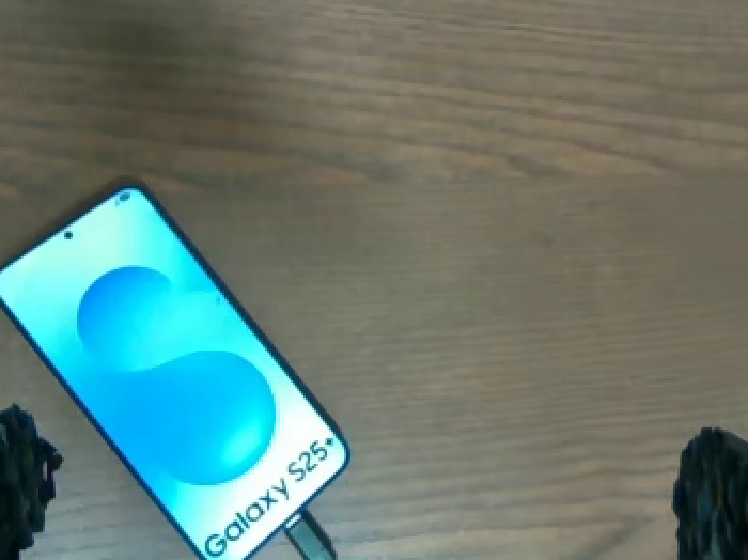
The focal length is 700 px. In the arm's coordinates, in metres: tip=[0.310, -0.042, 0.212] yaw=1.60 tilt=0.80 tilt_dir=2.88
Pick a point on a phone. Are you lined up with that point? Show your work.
Phone: at (212, 422)
Spot straight below the gripper: (214, 447)
Gap right in the image ≈ -0.001 m
Gap up in the image ≈ 0.010 m
Image right, in the arm's axes = (cos(yaw), sin(yaw)) = (cos(1.60), sin(1.60)) = (-0.029, 1.000)
Image up, in the arm's axes = (-sin(yaw), cos(yaw)) = (-1.000, -0.029)
Move = gap right × image right + gap up × image up = -0.001 × (-0.029, 1.000) + 0.010 × (-1.000, -0.029) = (-0.010, -0.001) m
Goal = tip + move = (0.310, -0.042) + (-0.010, -0.001) = (0.300, -0.043) m
Length of the move = √((-0.010)² + (-0.001)²) = 0.010 m
Lined up (within 0.02 m)? 0.010 < 0.02, so yes
